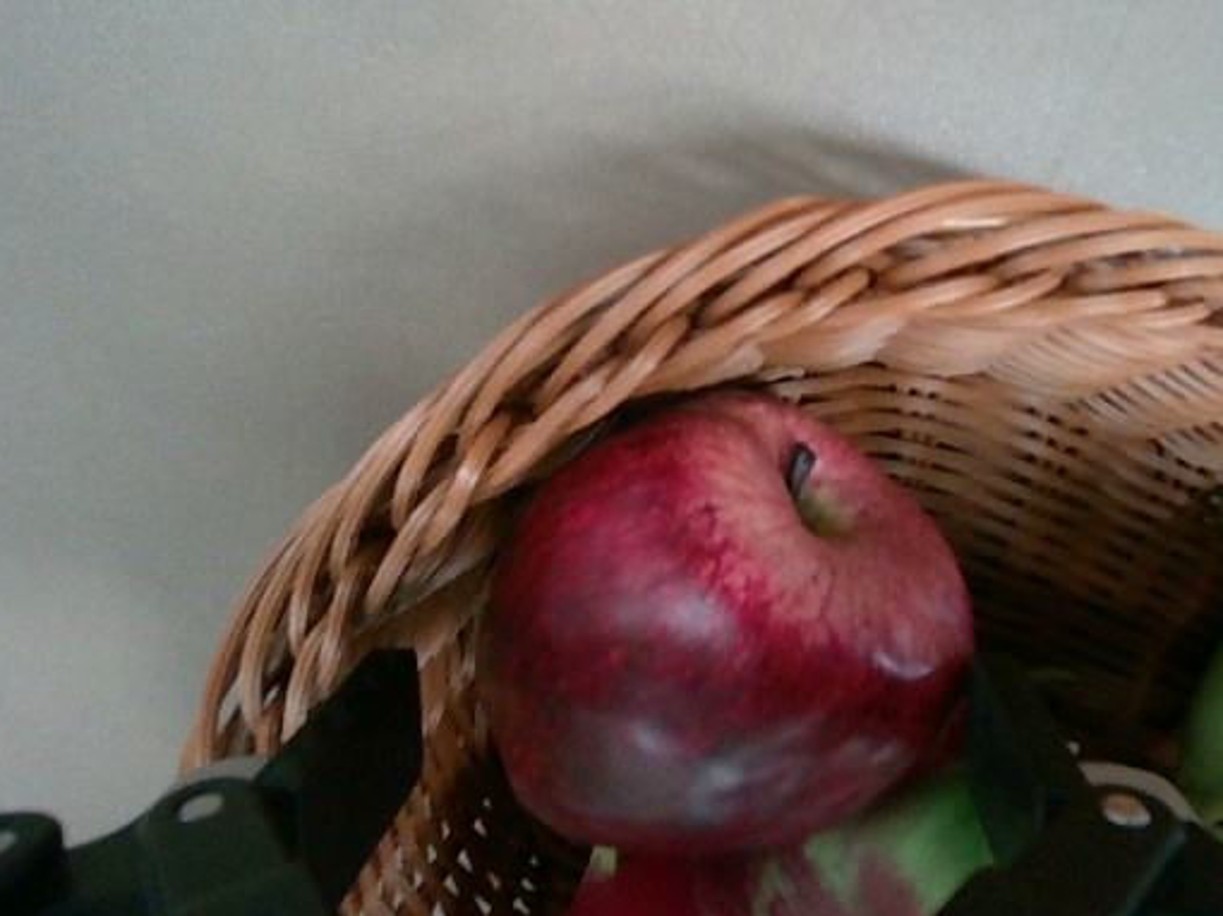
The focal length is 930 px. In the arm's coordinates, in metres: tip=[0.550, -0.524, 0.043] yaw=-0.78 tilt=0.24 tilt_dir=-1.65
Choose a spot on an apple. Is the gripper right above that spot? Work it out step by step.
Apple: pixel (727, 627)
Going straight down, the gripper lands at: (692, 707)
Error right in the image ~ 0.003 m
Error up in the image ~ 0.033 m
Image right, in the arm's axes = (cos(yaw), sin(yaw)) = (cos(-0.78), sin(-0.78)) = (0.711, -0.703)
Image up, in the arm's axes = (-sin(yaw), cos(yaw)) = (0.703, 0.711)
Move = error right * image right + error up * image up = 0.003 * (0.711, -0.703) + 0.033 * (0.703, 0.711) = (0.025, 0.021) m
New position = tip + move = (0.550, -0.524) + (0.025, 0.021) = (0.575, -0.503) m
Length of the move = sqrt(0.025**2 + 0.021**2) = 0.033 m
Lined up (within 0.02 m)? 0.033 >= 0.02, so no
